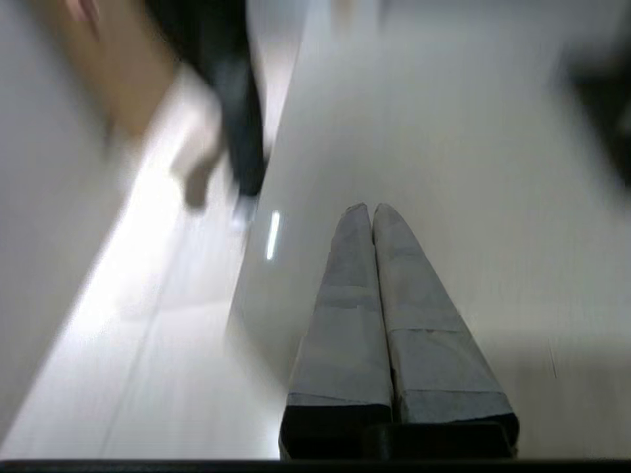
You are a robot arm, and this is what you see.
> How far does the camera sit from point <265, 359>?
~38 centimetres
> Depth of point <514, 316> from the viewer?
~33 centimetres
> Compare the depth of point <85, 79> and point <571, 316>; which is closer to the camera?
point <571, 316>
